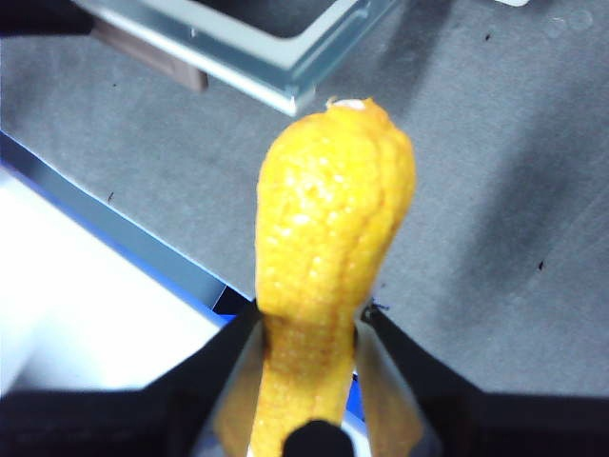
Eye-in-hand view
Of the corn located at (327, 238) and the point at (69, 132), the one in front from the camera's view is the corn located at (327, 238).
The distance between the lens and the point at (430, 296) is 304 mm.
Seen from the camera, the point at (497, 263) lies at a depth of 294 mm.
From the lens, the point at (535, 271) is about 287 mm away.
